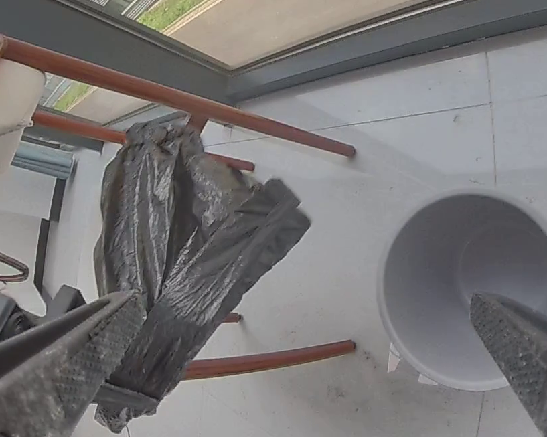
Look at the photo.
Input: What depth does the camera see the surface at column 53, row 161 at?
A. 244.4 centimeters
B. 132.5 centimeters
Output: A
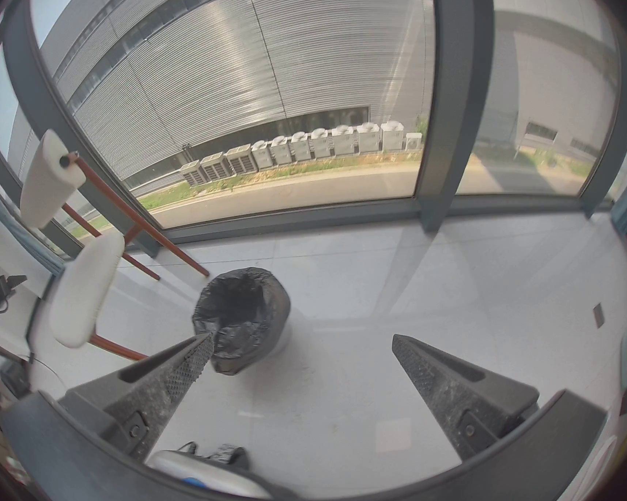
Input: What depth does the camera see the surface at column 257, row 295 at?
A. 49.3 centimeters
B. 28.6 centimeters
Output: A
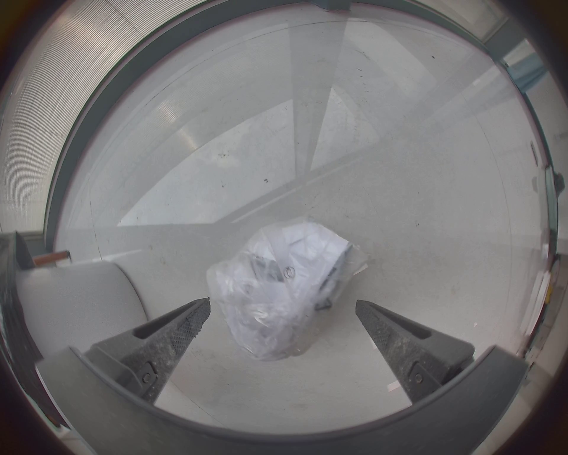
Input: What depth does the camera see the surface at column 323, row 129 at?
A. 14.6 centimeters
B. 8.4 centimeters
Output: A
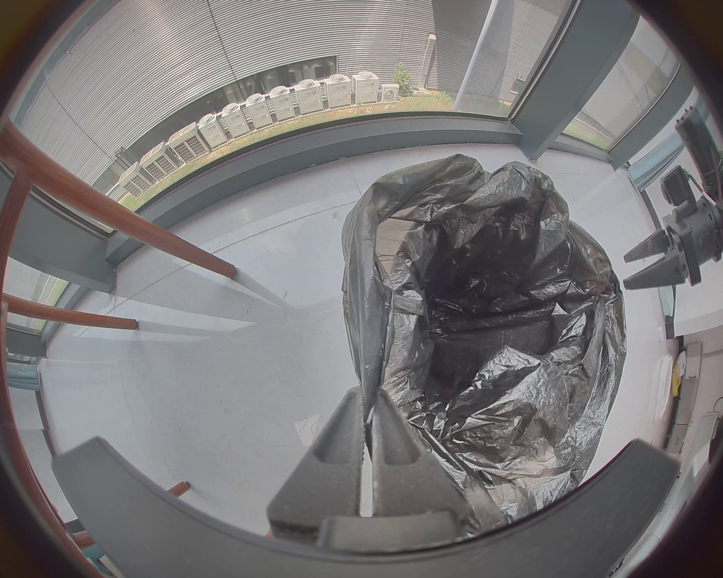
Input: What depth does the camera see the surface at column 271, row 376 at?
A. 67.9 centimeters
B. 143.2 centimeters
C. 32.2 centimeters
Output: C
